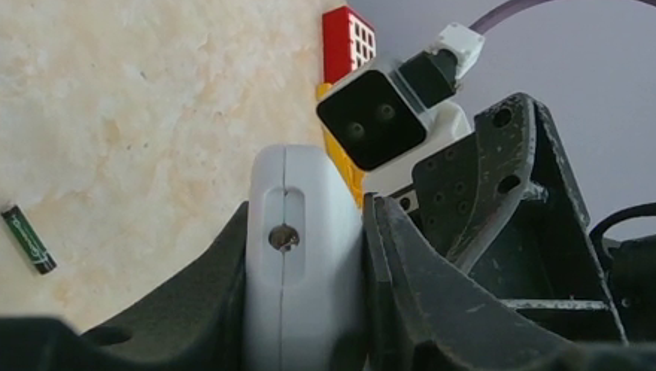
Operator: Checking: how far is point (640, 310) from my camera right now?
A) 25.6cm
B) 12.5cm
Robot: A) 25.6cm
Operator: Work out whether point (306, 160) or point (178, 97) is the more distant one.
A) point (306, 160)
B) point (178, 97)
Robot: B) point (178, 97)
Operator: How far away does point (631, 255) sit from the point where this was shot?
A) 14.7cm
B) 90.1cm
C) 27.0cm
D) 49.3cm
Robot: C) 27.0cm
Operator: Estimate how far from the lens point (391, 343) is.
A) 3.0cm
B) 1.7cm
C) 5.4cm
D) 9.7cm
Robot: D) 9.7cm
Operator: closer to camera: point (467, 3) or point (160, 203)?
A) point (160, 203)
B) point (467, 3)
Robot: A) point (160, 203)
Operator: So how far is point (640, 310) from point (467, 3)?
A) 93.3cm
B) 232.8cm
C) 59.0cm
D) 147.4cm
Robot: C) 59.0cm
